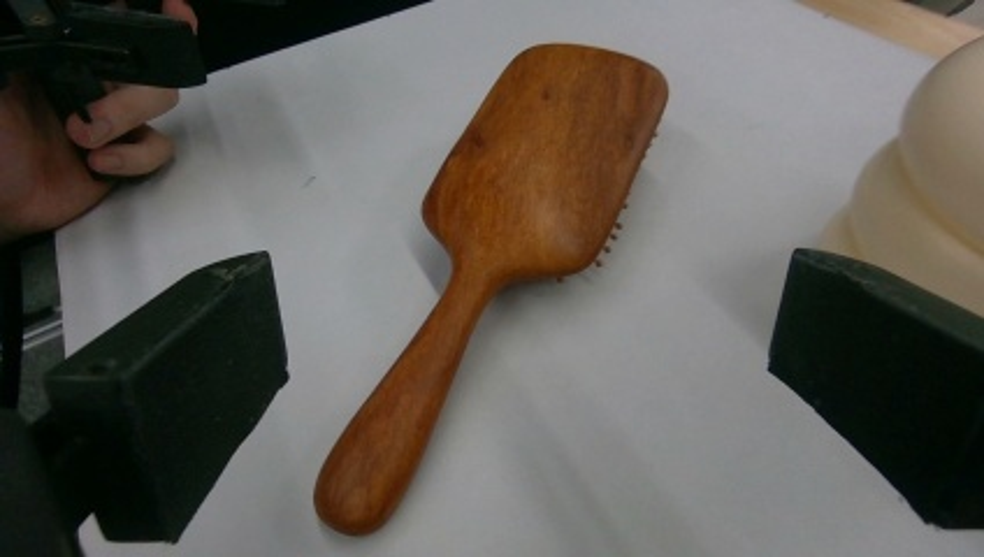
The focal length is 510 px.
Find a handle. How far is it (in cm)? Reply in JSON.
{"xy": [395, 423], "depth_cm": 17.2}
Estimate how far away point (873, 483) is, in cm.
16.9
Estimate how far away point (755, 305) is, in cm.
21.5
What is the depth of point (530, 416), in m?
0.192
